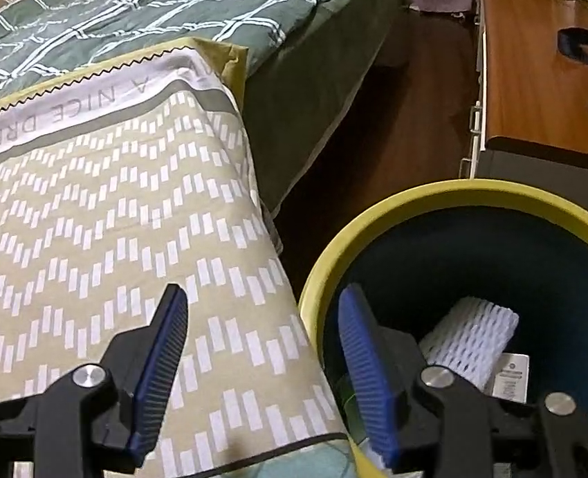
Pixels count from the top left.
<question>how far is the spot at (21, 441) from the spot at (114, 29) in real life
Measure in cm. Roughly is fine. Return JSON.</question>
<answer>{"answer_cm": 135}</answer>
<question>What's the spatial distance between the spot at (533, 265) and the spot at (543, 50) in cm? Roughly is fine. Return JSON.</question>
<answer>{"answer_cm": 70}</answer>
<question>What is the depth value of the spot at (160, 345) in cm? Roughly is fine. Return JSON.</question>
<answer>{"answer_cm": 9}</answer>
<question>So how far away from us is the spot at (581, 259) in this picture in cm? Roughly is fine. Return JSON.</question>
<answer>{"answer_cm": 26}</answer>
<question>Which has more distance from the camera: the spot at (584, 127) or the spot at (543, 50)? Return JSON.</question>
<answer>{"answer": "spot at (543, 50)"}</answer>
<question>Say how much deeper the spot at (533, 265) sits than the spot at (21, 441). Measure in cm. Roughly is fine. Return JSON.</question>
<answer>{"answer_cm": 23}</answer>
